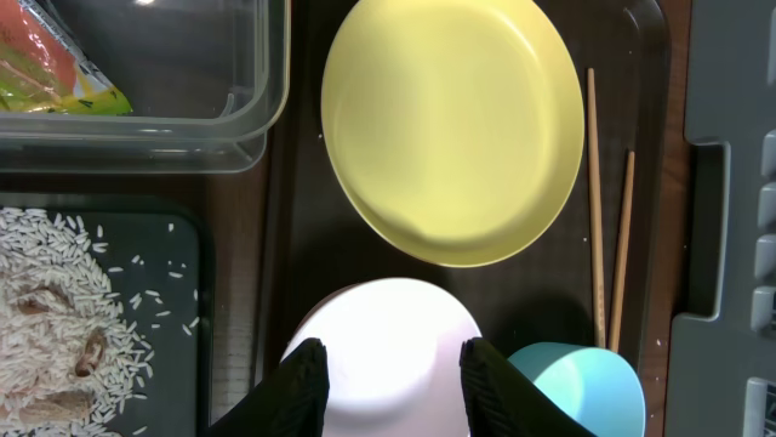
| jaw alignment to the light blue bowl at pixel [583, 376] | right: 14.5 centimetres, down: 16.4 centimetres |
| the light blue bowl forward offset from the gripper tips along the tool axis | 14.2 centimetres |
| the black tray at pixel [133, 217] lateral offset from jaws | left: 13.0 centimetres |
| fingertip plane to the black tray at pixel [133, 217] | 10.8 centimetres |
| the dark brown serving tray at pixel [526, 295] distance along gripper axis | 16.4 centimetres |
| left or right from the jaws to the dark brown serving tray at pixel [526, 295] | right |
